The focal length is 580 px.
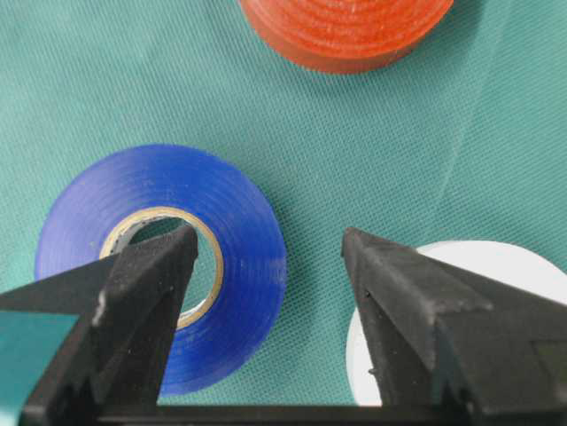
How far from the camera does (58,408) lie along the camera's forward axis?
81 mm

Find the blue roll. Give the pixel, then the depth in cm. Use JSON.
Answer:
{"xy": [252, 266], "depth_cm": 16.9}

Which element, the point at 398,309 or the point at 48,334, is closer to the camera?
the point at 48,334

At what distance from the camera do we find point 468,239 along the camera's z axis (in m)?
0.190

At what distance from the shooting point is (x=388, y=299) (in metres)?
0.120

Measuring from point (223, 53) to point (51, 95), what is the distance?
58 millimetres

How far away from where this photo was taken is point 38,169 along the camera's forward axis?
0.616 feet

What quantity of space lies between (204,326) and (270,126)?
0.069 metres

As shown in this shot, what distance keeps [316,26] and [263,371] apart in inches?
4.31

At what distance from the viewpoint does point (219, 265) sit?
168 mm

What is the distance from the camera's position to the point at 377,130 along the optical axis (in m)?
0.191

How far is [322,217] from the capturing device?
7.46 inches

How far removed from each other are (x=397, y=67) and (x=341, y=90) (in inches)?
0.81

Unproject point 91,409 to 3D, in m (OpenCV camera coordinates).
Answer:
(-0.029, 0.029, 0.088)

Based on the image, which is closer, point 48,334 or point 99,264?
point 48,334

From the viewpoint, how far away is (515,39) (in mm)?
194

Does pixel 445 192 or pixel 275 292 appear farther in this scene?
pixel 445 192

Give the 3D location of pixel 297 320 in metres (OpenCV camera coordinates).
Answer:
(0.006, 0.032, 0.187)
